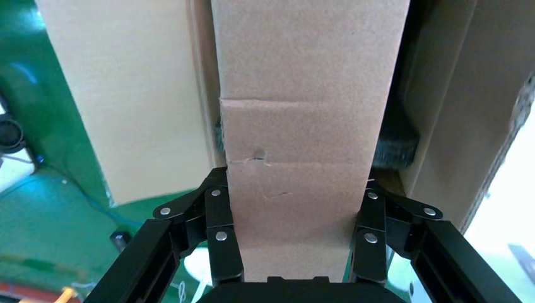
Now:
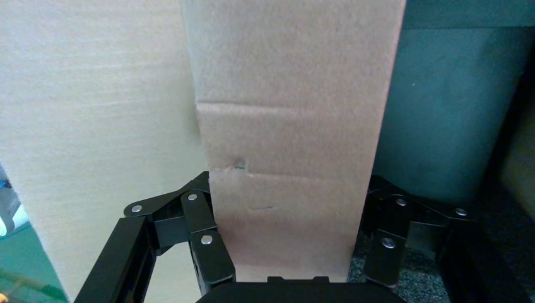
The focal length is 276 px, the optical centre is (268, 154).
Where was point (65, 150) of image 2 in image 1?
[99, 59]
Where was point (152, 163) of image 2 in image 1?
[157, 71]
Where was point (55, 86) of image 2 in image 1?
[93, 13]
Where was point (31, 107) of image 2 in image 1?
[78, 27]
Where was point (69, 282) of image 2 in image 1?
[101, 160]
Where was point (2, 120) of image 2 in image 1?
[60, 36]
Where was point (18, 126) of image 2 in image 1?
[70, 40]
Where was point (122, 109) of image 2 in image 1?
[137, 31]
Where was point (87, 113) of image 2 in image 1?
[114, 33]
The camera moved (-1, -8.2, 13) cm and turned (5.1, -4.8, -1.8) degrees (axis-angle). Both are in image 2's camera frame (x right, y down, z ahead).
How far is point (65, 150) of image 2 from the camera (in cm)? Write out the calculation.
Same point in image 1: (99, 59)
Lens distortion: small
Without the rotation = (99, 59) rotated by (-5.1, 4.8, 1.8) degrees = (136, 85)
Disparity in x = 136 - 65 = 71 px
Pixels from centre = 136 - 268 = -132 px
Depth = (focal length * move right - pixels from centre * move ahead) / disparity = (276 * (-1) - (-132) * 13) / 71 = (-276 - (-1716)) / 71 = 1440 / 71 = 20.3 cm
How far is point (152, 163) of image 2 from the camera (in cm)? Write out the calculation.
Same point in image 1: (157, 71)
Lens distortion: small
Without the rotation = (157, 71) rotated by (-5.1, 4.8, 1.8) degrees = (187, 96)
Disparity in y = 96 - 163 = -67 px
Pixels from centre = 96 - 154 = -58 px
Depth = (focal length * move down - pixels from centre * move ahead) / disparity = (276 * (-8.2) - (-58) * 13) / (-67) = (-2263.2 - (-754)) / (-67) = -1509.2 / (-67) = 22.5 cm
